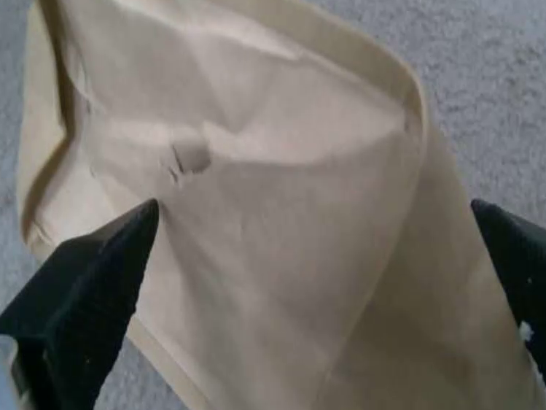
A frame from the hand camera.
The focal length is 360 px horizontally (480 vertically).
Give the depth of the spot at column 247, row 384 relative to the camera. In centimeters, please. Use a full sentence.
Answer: From where the picture was taken, the spot at column 247, row 384 is about 13.5 centimetres away.
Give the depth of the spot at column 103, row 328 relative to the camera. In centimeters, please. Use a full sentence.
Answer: From where the picture was taken, the spot at column 103, row 328 is about 9.1 centimetres away.
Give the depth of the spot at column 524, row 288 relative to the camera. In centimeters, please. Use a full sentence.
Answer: From where the picture was taken, the spot at column 524, row 288 is about 9.4 centimetres away.
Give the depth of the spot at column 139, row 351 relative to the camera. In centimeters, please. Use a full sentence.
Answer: From where the picture was taken, the spot at column 139, row 351 is about 14.1 centimetres away.
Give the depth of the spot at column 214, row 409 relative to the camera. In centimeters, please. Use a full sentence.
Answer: From where the picture was taken, the spot at column 214, row 409 is about 13.5 centimetres away.
